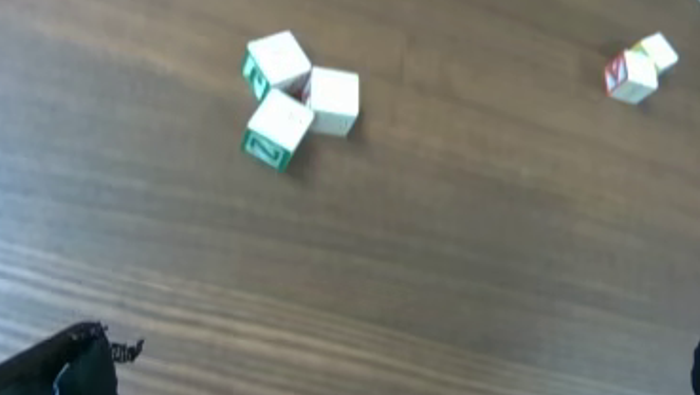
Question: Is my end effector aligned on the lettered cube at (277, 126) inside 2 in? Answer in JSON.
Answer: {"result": false}

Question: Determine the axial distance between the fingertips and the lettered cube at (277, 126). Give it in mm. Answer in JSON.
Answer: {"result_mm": 248}

